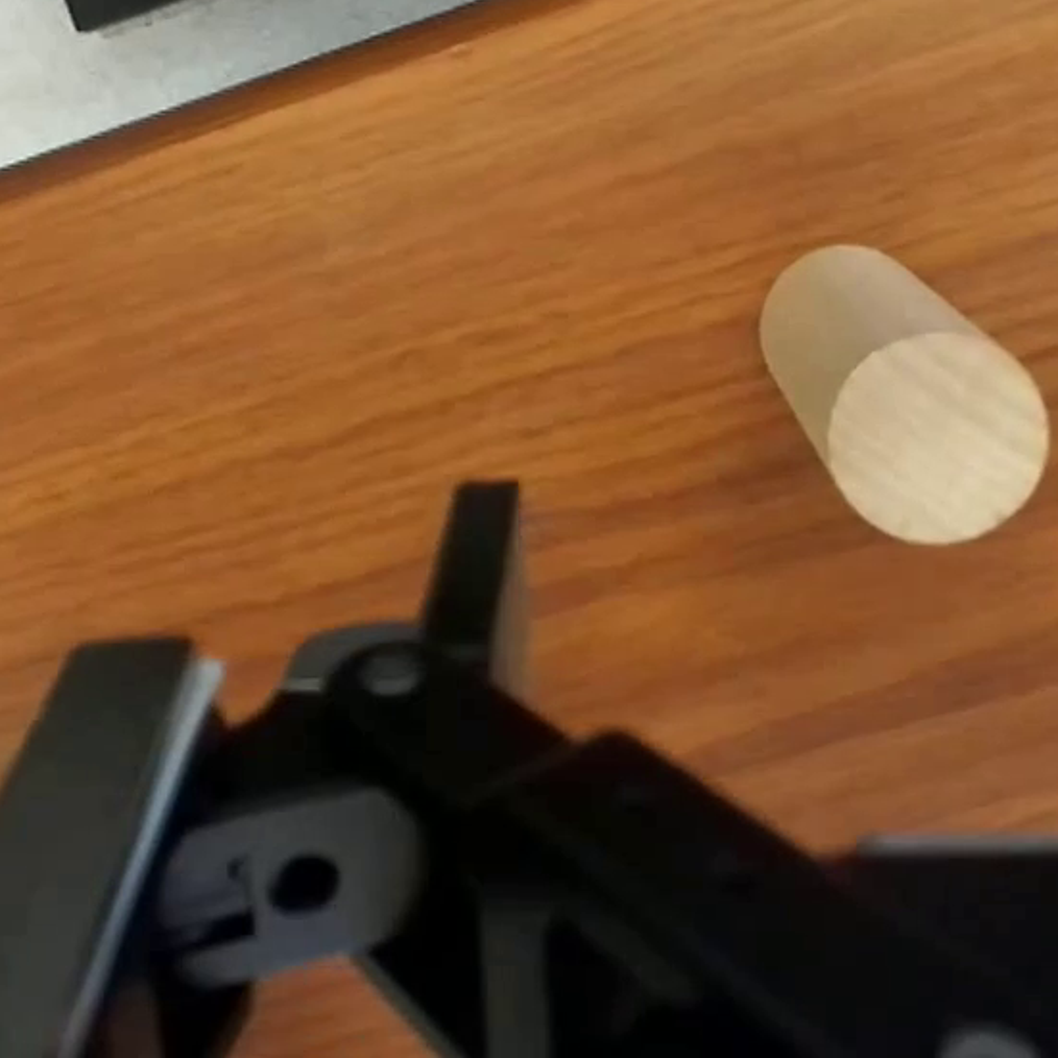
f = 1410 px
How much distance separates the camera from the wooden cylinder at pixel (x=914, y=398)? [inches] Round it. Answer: 8
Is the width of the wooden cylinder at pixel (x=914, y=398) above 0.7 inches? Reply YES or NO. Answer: YES
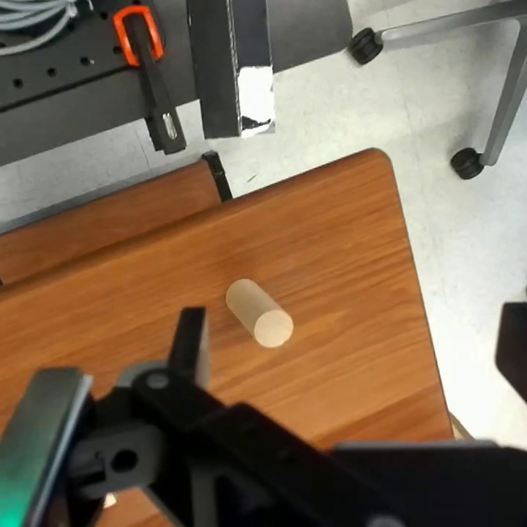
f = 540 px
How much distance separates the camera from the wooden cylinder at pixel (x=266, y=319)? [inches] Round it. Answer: 16
